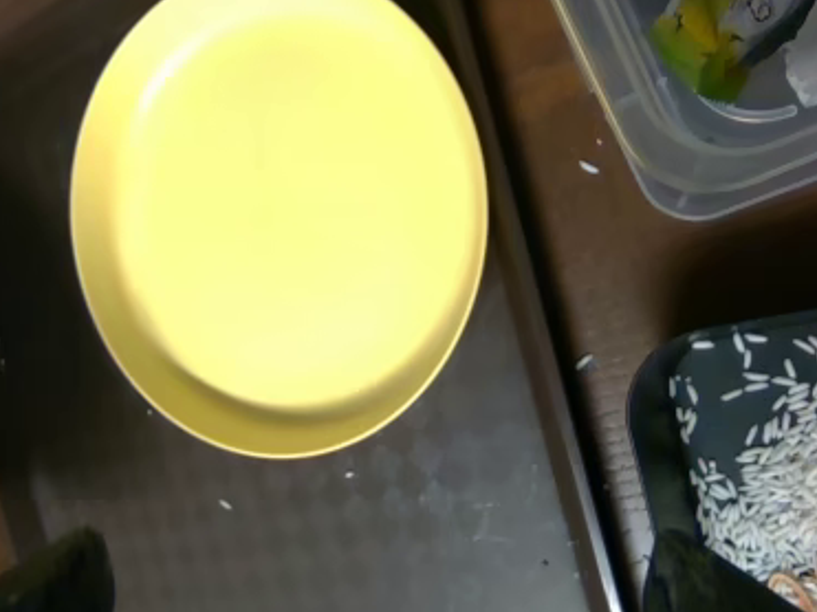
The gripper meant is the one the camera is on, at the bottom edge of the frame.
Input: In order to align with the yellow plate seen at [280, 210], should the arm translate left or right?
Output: Left
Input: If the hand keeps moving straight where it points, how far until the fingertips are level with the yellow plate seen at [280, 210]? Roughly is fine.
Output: 21cm
